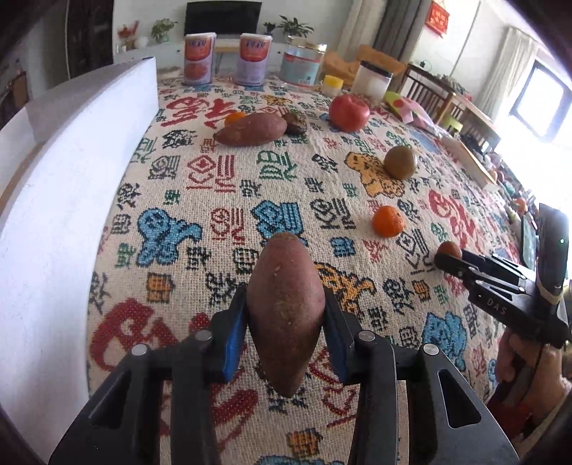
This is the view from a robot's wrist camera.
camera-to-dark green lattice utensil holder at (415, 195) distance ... Dark green lattice utensil holder not visible
the table at (215, 200) camera distance ... 0.191 m
sweet potato pixel ... (286, 311)
the spot at pixel (450, 339) camera distance ... 0.153 m
